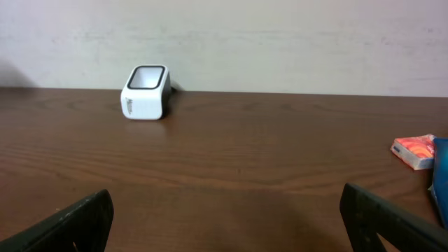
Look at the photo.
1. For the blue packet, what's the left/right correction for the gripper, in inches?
right: 11.5 inches
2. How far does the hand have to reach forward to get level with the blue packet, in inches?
7.2 inches
